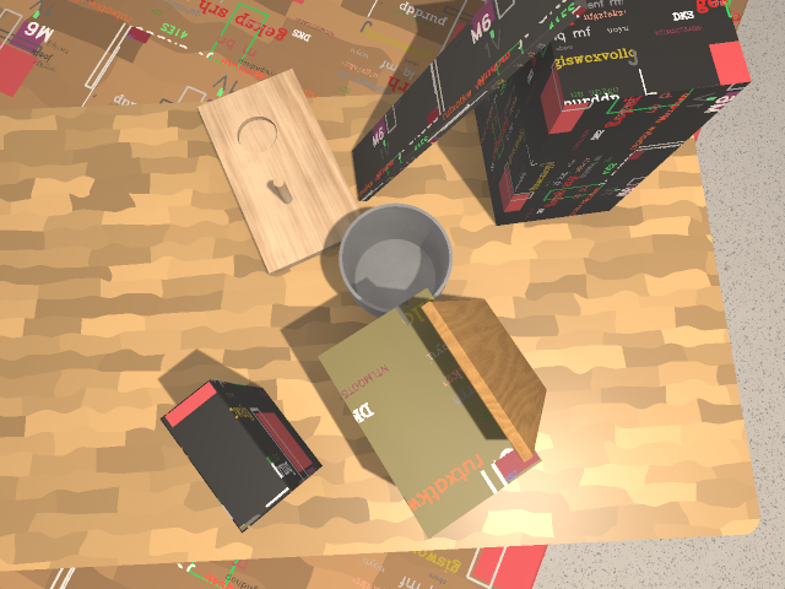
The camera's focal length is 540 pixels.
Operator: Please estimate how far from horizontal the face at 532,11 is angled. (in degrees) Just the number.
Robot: 61
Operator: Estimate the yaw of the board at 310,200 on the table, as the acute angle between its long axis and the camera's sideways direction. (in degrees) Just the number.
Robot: 65
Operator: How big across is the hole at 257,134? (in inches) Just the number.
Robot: 1.2
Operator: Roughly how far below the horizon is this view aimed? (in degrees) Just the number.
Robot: 78
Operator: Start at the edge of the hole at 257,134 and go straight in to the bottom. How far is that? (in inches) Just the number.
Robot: 0.2
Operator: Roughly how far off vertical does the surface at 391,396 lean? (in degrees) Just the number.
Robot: 90
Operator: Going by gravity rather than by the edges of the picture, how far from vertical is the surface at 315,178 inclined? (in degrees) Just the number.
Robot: 90
